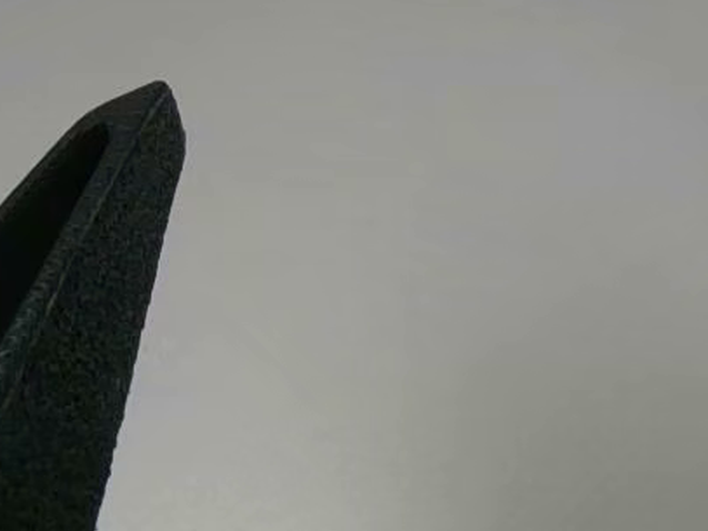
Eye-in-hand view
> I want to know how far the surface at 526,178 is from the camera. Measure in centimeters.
29.0 cm
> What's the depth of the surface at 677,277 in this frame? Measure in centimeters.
26.1 cm
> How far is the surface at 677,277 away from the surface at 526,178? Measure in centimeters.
5.1 cm
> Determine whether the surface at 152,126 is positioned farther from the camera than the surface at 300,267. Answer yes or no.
no
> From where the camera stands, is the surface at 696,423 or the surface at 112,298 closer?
the surface at 112,298
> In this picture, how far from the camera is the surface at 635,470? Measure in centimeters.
23.2 cm
